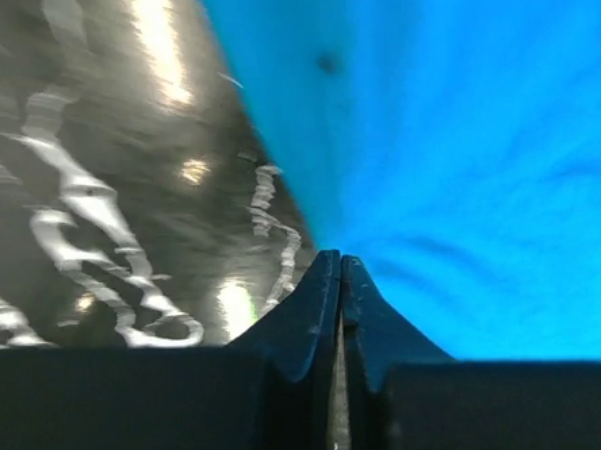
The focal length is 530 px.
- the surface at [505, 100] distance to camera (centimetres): 14.3
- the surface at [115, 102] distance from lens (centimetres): 14.8
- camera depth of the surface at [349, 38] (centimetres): 13.1
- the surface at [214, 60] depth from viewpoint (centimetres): 14.2
